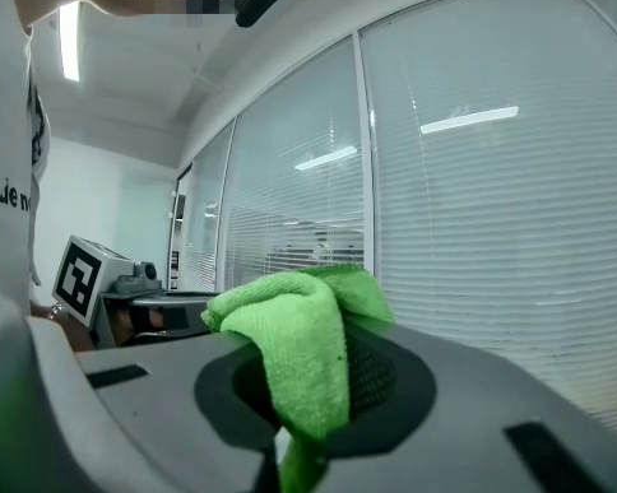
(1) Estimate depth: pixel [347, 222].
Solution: 0.634 m
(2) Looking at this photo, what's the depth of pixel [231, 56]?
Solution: 1.537 m
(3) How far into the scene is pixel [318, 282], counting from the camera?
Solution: 0.099 m
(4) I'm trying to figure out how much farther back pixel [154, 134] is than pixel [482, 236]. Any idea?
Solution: 1.913 m
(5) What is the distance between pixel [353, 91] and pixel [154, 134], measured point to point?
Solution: 3.299 m
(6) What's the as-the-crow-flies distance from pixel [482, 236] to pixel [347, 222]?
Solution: 0.399 m
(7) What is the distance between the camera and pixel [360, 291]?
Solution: 0.103 m
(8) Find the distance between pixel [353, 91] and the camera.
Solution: 0.608 m
